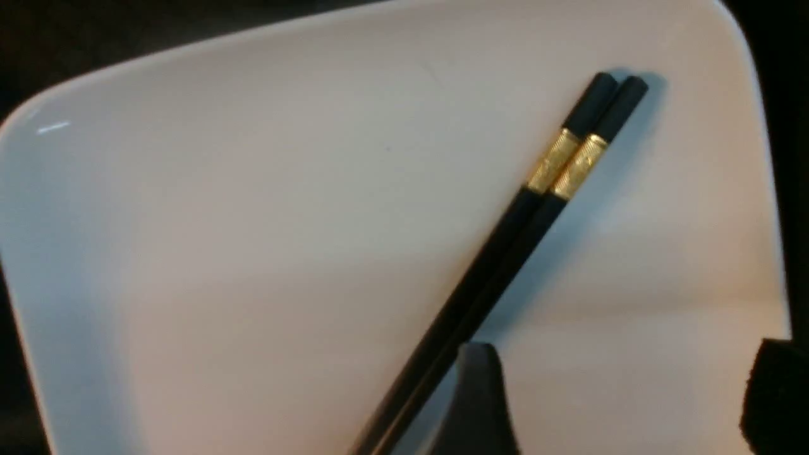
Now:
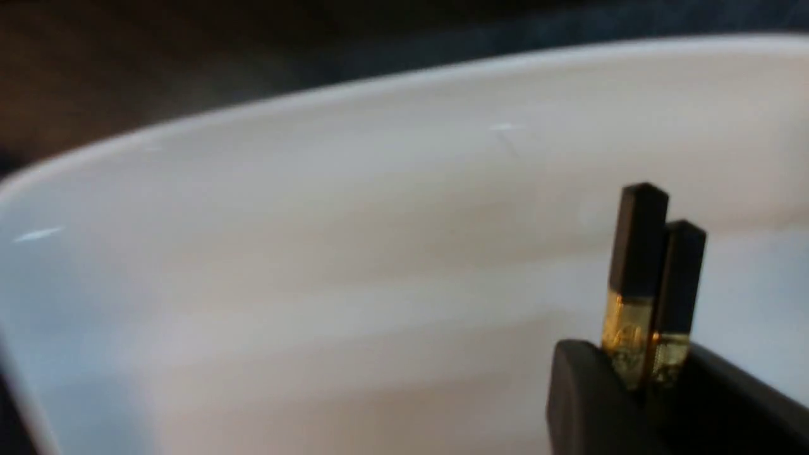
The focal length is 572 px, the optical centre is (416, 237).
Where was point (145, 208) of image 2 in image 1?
[125, 139]
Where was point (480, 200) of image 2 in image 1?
[400, 124]
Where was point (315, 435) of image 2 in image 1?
[271, 346]
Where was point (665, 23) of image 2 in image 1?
out of view
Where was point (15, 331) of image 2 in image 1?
[15, 254]
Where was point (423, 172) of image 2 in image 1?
[352, 101]
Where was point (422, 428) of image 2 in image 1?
[363, 337]
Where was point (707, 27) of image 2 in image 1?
out of view
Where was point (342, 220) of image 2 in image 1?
[288, 146]
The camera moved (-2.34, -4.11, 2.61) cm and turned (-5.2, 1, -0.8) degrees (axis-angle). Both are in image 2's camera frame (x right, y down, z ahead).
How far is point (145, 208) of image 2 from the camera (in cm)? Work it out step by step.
Match in image 1: (125, 139)
Lens distortion: small
Corrected for the turn = (125, 139) rotated by (5.2, -1, 0.8) degrees = (108, 79)
Shift in y = 79 - 208 = -129 px
Pixels from centre = 79 - 237 = -158 px
Depth = (focal length * move down - pixels from centre * move ahead) / shift = (572 * (-4.11) - (-158) * 2.61) / (-129) = (-2350.92 - (-412.38)) / (-129) = -1938.54 / (-129) = 15.0 cm
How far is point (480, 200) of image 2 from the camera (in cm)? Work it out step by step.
Match in image 1: (400, 124)
Lens distortion: small
Corrected for the turn = (400, 124) rotated by (5.2, -1, 0.8) degrees = (392, 69)
Shift in y = 69 - 200 = -131 px
Pixels from centre = 69 - 237 = -168 px
Depth = (focal length * move down - pixels from centre * move ahead) / shift = (572 * (-4.11) - (-168) * 2.61) / (-131) = (-2350.92 - (-438.48)) / (-131) = -1912.44 / (-131) = 14.6 cm
